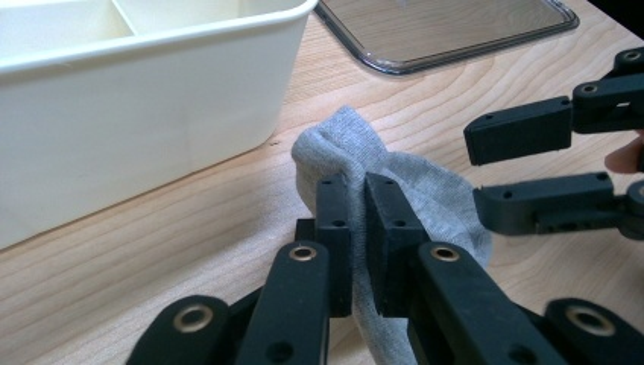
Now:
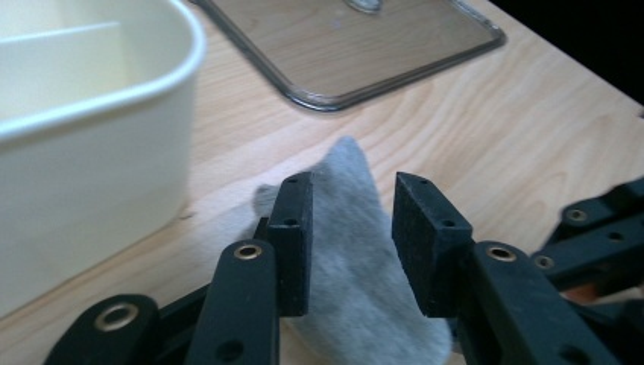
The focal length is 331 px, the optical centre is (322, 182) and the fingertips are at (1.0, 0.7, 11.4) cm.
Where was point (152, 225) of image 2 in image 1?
[250, 143]
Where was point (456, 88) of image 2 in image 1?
[518, 66]
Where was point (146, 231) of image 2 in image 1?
[245, 148]
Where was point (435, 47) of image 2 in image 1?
[501, 26]
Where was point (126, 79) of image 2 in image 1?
[238, 14]
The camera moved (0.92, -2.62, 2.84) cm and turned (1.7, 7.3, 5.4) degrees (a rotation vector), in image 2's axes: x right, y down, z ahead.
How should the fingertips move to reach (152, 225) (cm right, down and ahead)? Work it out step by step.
Same point in image 1: (250, 143)
Lens distortion: small
Without the rotation = (250, 143) rotated by (-1.7, -7.3, -5.4) degrees = (202, 161)
Parallax in y = 161 - 225 = -64 px
Pixels from centre = 161 - 182 = -21 px
Depth = (focal length × move down - pixels from centre × move ahead) / parallax = (331 × (-2.62) - (-21) × 2.84) / (-64) = (-867.22 - (-59.64)) / (-64) = -807.58 / (-64) = 12.6 cm
Right of the camera = (x - centre x) × depth / focal length = (152 - 322) × 12.6 / 331 = -6.5 cm
Down from the camera = (y - centre y) × depth / focal length = (225 - 182) × 12.6 / 331 = 1.6 cm
Offset = (right, down, depth) - fingertips = (-6.5, 1.6, 12.6) - (1.0, 0.7, 11.4) = (-7.5, 0.9, 1.2) cm
Between the fingers? no
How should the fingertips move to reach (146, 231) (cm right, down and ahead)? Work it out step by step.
Same point in image 1: (245, 148)
Lens distortion: small
Without the rotation = (245, 148) rotated by (-1.7, -7.3, -5.4) degrees = (197, 166)
Parallax in y = 166 - 231 = -65 px
Pixels from centre = 166 - 182 = -16 px
Depth = (focal length × move down - pixels from centre × move ahead) / parallax = (331 × (-2.62) - (-16) × 2.84) / (-65) = (-867.22 - (-45.44)) / (-65) = -821.78 / (-65) = 12.6 cm
Right of the camera = (x - centre x) × depth / focal length = (146 - 322) × 12.6 / 331 = -6.7 cm
Down from the camera = (y - centre y) × depth / focal length = (231 - 182) × 12.6 / 331 = 1.9 cm
Offset = (right, down, depth) - fingertips = (-6.7, 1.9, 12.6) - (1.0, 0.7, 11.4) = (-7.7, 1.2, 1.2) cm
Between the fingers? no
